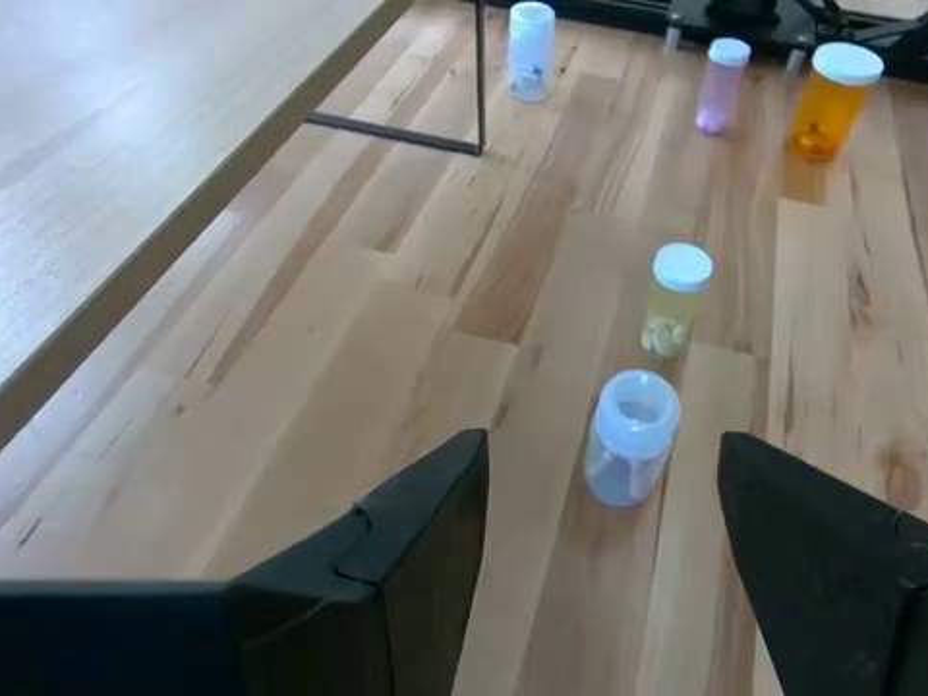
Listing them left to right as the camera sees them, which should I name first, the orange bottle at (x=849, y=66) or the white cap at (x=681, y=261)?
the white cap
To move the view from the orange bottle at (x=849, y=66) over to the white cap at (x=681, y=261), should the camera pan right or left?
left
If the two objects were slid sideways until they lined up along the camera's line of sight, which would be blocked from view, the pale lavender bottle at (x=729, y=49) or the white cap at (x=681, y=261)?
the pale lavender bottle
Sorting by position in the frame with the highest in the image listed first, which of the white cap at (x=681, y=261) or the orange bottle at (x=849, y=66) comes first?
the orange bottle
